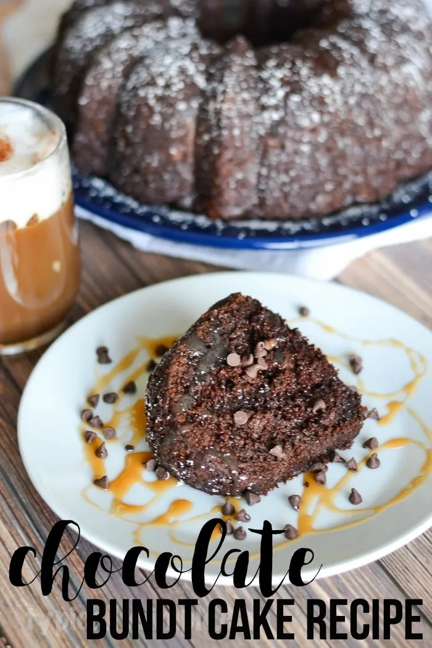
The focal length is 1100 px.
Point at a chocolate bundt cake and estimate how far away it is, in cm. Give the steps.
Pixel: (247, 402)
Opposite edges: (147, 402), (365, 410)
Size in the image = sqrt((365 - 147)^2 + (410 - 402)^2) = 218 px
Physical size ≈ 9.5 cm
Distance from the camera = focal length * physical size / size in the image = 1100 * 9.5 / 218 = 47.9 cm
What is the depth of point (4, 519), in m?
0.48
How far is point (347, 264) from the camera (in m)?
0.62
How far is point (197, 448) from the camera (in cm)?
46.6
